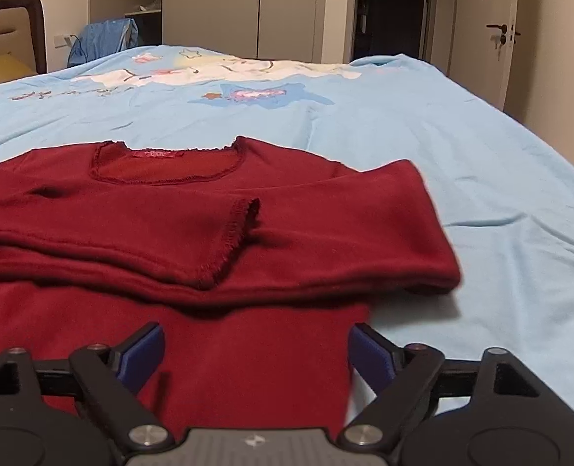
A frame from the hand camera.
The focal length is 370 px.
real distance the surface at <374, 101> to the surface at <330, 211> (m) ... 0.486
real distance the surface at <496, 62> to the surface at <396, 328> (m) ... 2.129
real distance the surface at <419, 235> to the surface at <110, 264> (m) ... 0.192
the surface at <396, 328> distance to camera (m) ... 0.185
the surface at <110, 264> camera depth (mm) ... 202
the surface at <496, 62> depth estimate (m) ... 1.666
